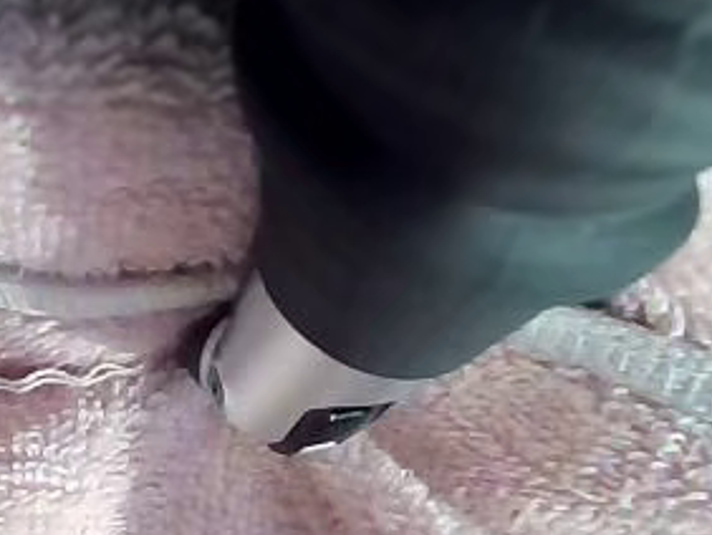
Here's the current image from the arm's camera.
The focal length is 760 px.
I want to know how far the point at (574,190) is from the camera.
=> 8.3 centimeters
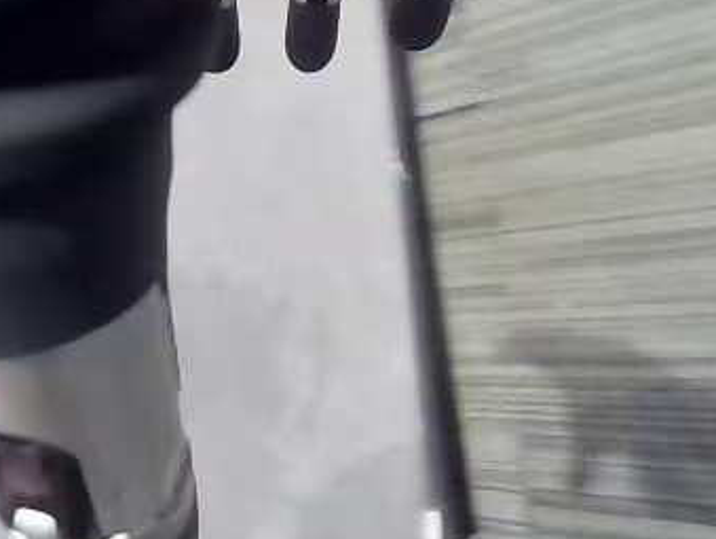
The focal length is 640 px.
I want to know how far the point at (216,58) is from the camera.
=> 16.0 centimeters
